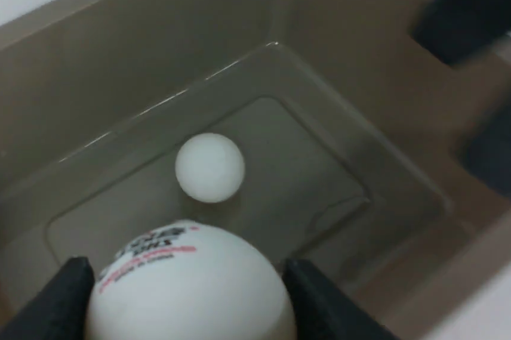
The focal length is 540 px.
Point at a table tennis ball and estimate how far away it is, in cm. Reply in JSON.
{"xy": [191, 315], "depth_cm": 8.8}
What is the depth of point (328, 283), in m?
0.102
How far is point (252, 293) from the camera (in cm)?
9.4
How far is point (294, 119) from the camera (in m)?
0.359
